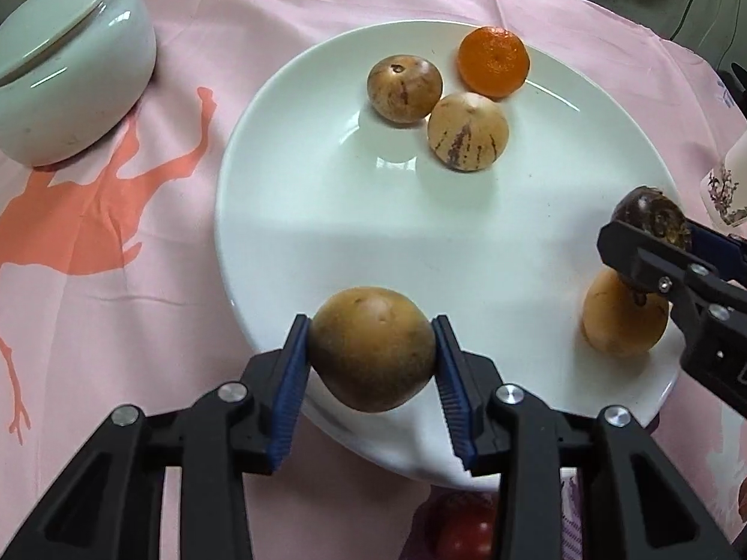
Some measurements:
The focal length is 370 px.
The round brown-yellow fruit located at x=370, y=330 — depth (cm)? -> Approx. 10.0 cm.
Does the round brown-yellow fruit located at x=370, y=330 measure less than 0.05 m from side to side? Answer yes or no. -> Yes.
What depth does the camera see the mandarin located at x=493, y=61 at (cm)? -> Approx. 19.3 cm.
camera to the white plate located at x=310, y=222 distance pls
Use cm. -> Approx. 16.5 cm.
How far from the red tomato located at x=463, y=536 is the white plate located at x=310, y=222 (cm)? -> Approx. 14.8 cm.
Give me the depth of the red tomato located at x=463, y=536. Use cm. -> Approx. 9.7 cm.
